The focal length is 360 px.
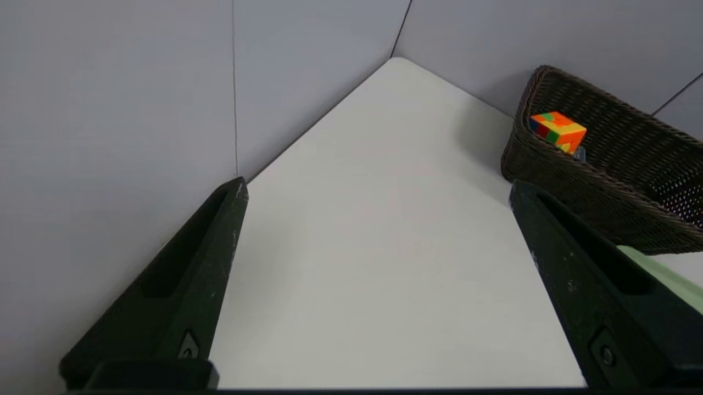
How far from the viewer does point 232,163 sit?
37.6 centimetres

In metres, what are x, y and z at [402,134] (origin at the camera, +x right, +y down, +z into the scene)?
(0.076, -0.096, 0.520)

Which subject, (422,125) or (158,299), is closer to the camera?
(158,299)

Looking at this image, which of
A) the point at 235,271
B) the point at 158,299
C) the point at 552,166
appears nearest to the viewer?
the point at 158,299

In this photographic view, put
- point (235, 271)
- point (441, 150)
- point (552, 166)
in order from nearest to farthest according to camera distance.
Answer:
point (235, 271)
point (552, 166)
point (441, 150)

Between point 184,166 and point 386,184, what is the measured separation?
0.241 metres

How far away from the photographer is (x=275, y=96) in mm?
376

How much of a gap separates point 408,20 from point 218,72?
43.7 centimetres

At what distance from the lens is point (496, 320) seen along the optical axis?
1.239 feet

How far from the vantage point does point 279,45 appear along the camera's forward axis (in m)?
0.327

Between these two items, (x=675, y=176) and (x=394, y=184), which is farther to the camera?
(x=675, y=176)

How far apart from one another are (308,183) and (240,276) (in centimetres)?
13.9

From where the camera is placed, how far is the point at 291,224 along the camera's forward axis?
38.8 cm

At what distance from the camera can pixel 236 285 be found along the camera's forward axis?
1.100 ft

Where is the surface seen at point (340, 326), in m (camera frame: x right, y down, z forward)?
(-0.010, 0.120, 0.335)

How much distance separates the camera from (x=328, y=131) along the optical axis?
1.597ft

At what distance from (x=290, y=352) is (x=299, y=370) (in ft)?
0.055

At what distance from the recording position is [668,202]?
523 millimetres

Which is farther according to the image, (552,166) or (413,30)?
(413,30)

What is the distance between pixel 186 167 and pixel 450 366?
305mm

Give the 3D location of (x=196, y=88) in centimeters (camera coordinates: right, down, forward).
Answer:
(-11.5, -8.3, 26.2)

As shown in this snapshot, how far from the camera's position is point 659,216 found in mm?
397

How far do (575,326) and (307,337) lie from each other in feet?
0.888
